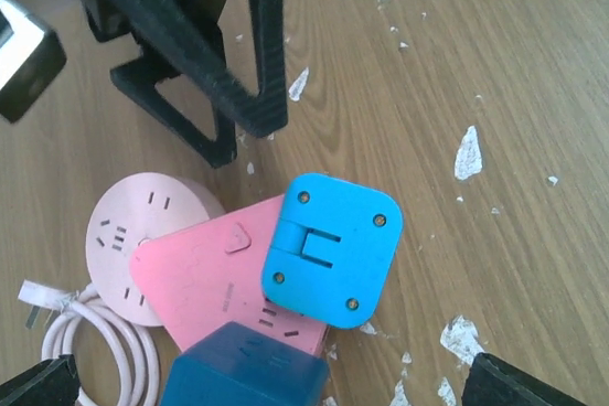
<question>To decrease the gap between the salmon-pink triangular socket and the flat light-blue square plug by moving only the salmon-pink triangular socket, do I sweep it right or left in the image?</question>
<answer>right</answer>
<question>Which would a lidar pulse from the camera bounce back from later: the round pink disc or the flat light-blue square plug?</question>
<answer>the round pink disc</answer>
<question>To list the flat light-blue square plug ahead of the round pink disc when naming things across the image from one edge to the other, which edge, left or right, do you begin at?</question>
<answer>right</answer>
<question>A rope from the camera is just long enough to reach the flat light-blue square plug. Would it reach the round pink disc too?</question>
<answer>no</answer>
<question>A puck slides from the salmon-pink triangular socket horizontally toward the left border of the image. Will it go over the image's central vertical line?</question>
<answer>no</answer>
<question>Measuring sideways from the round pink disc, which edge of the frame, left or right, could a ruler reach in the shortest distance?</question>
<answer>left</answer>
